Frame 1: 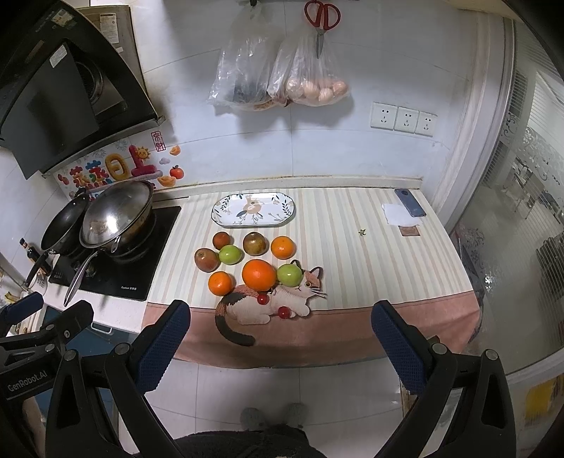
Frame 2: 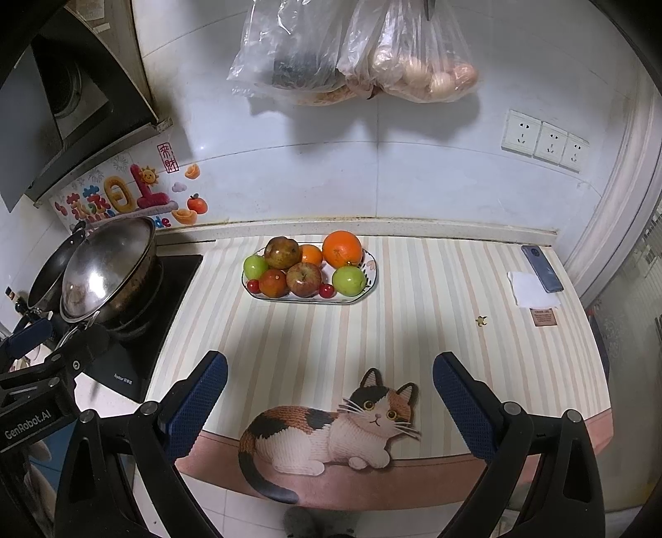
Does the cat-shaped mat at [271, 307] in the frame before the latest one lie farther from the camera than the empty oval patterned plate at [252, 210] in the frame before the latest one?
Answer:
no
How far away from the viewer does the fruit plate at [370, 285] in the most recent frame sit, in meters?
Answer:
around 0.482 m
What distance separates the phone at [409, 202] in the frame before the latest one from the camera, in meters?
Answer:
around 0.727 m
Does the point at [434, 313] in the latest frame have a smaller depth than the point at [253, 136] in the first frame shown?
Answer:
yes
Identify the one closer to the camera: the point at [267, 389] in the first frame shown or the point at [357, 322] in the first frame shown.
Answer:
the point at [357, 322] in the first frame shown
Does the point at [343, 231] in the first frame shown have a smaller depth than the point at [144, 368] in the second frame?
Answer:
no
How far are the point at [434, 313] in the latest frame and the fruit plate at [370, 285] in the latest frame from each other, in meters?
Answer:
around 0.137 m
